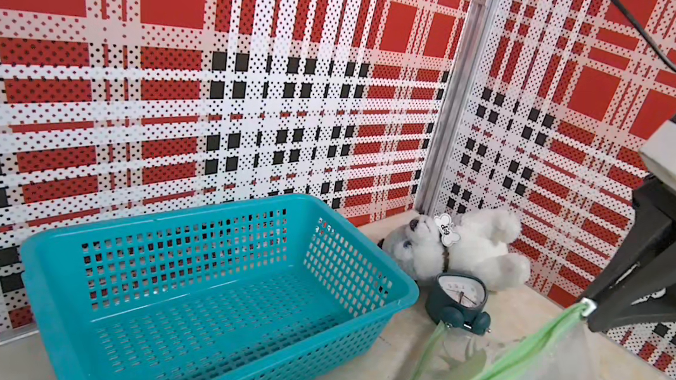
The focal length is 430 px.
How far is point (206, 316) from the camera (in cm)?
54.5
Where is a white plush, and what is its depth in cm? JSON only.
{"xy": [488, 228], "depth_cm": 70.3}
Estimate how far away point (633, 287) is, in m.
0.279
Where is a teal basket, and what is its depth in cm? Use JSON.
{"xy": [197, 310], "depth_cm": 55.2}
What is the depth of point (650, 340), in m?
0.786
